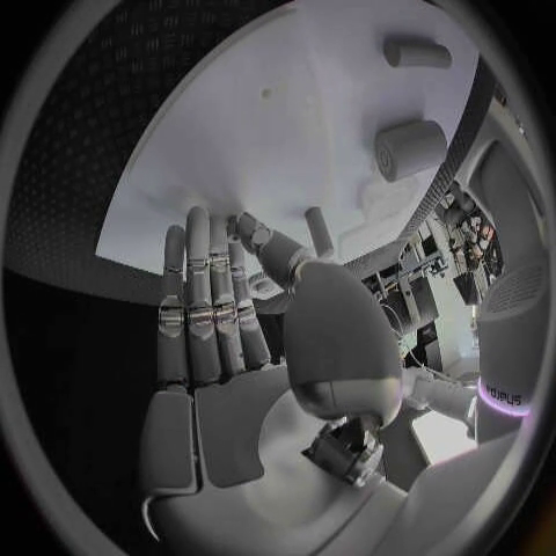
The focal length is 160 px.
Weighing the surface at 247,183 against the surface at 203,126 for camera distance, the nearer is the surface at 203,126.
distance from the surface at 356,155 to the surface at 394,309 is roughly 1381 millimeters
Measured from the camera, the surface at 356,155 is 103 millimeters away.
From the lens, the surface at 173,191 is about 87 millimeters away.
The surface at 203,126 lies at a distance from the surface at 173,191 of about 43 millimeters.
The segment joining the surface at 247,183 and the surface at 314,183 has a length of 58 millimeters.
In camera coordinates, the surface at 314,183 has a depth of 122 millimeters.
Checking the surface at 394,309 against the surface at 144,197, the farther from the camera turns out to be the surface at 394,309.
